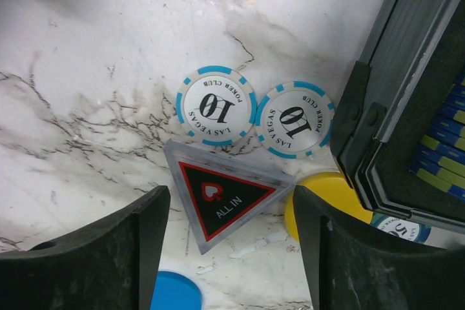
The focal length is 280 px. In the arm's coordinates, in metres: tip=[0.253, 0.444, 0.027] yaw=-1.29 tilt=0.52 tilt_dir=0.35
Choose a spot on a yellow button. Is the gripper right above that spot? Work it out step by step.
Yellow button: at (327, 184)
Going straight down, the gripper lands at: (233, 185)
Offset right in the image: about 0.052 m
Offset up in the image: about 0.002 m
Image right, in the arm's axes = (cos(yaw), sin(yaw)) = (cos(-1.29), sin(-1.29)) = (0.277, -0.961)
Image up, in the arm's axes = (-sin(yaw), cos(yaw)) = (0.961, 0.277)
Move = offset right * image right + offset up * image up = 0.052 * (0.277, -0.961) + 0.002 * (0.961, 0.277) = (0.016, -0.049) m
New position = tip + move = (0.253, 0.444) + (0.016, -0.049) = (0.269, 0.395) m
Distance to move = sqrt(0.016^2 + (-0.049)^2) = 0.052 m
Lined up (within 0.02 m)? 0.052 >= 0.02, so no
